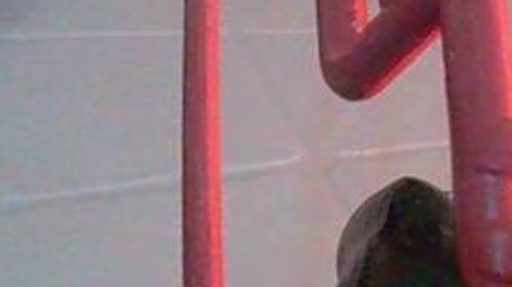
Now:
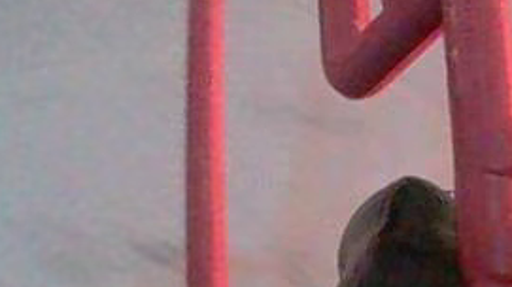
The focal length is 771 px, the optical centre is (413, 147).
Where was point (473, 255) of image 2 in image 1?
on the gripper
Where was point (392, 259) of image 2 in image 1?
on the gripper
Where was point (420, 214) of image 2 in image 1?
on the gripper
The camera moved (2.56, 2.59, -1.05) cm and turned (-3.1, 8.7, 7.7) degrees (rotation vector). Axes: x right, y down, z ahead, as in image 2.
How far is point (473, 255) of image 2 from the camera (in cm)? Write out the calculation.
Same point in image 1: it moves with the camera, so can't triangulate
Depth ≈ 7.0 cm
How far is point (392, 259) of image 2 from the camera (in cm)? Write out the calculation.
Same point in image 1: it moves with the camera, so can't triangulate
Depth ≈ 6.8 cm
